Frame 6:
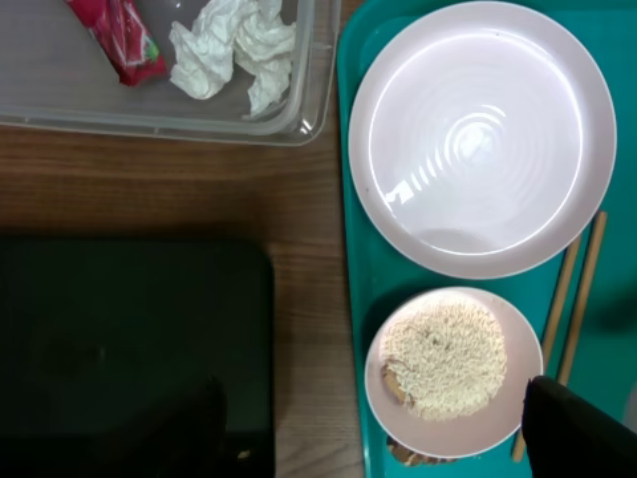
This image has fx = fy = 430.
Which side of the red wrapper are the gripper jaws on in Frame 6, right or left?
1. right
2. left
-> 1
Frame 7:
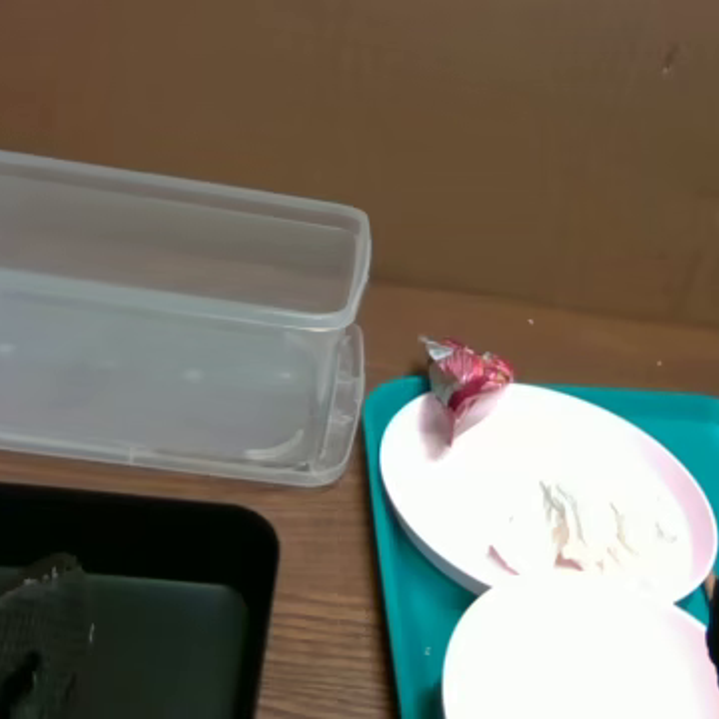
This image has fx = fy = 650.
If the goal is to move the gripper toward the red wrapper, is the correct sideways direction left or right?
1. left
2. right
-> 2
